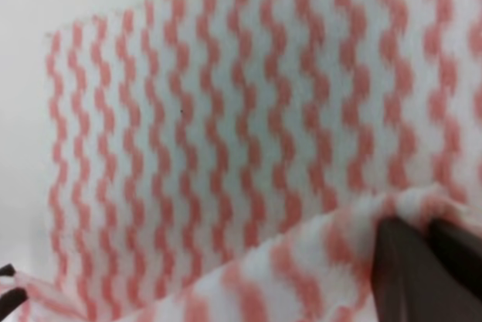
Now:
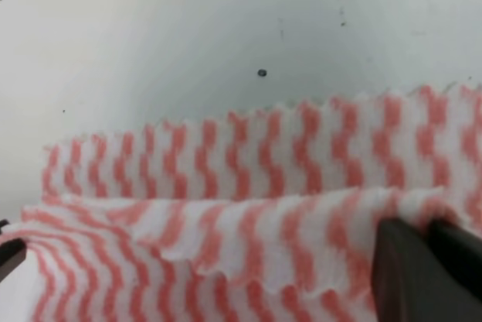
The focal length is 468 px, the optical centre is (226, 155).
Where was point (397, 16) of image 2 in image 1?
out of view
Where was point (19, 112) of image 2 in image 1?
[20, 2]
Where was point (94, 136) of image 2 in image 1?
[95, 17]
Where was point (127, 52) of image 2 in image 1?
out of view
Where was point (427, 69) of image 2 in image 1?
out of view
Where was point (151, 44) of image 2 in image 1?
out of view
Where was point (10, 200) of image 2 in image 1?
[15, 89]
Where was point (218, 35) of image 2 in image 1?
out of view
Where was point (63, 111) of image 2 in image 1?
out of view
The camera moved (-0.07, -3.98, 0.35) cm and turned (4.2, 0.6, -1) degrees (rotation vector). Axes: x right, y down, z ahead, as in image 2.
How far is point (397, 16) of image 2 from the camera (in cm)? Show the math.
In image 1: out of view, so can't triangulate
Estimated depth ≈ 17.1 cm
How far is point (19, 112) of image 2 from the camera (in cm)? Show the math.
In image 1: (20, 2)
Lens distortion: small
With the camera's turn undone = (20, 2) rotated by (-4.2, -0.6, 1) degrees = (21, 35)
Disparity in y = 35 − 112 = -77 px
Pixels from centre = 35 − 155 = -120 px
Depth = (focal length × move down − pixels from centre × move ahead) / disparity = (468 × (-3.98) − (-120) × 0.35) / (-77) = (-1862.64 − (-42)) / (-77) = -1820.64 / (-77) = 23.6 cm
